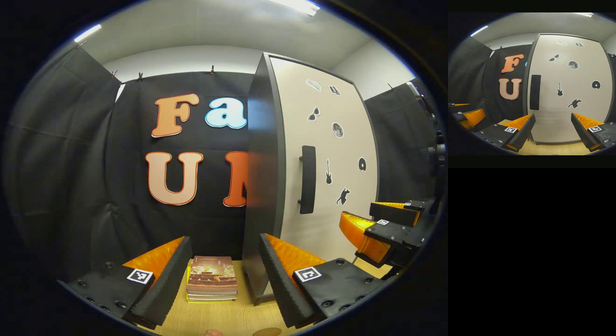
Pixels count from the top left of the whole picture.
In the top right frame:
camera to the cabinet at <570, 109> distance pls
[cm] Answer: Around 20.5 cm.
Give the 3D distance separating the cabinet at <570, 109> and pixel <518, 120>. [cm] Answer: Around 18.0 cm.
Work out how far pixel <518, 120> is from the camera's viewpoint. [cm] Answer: Around 11.1 cm.
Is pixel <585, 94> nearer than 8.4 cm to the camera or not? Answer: No.
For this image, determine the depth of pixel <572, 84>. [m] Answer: Around 0.212 m.
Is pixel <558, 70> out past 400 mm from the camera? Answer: No.
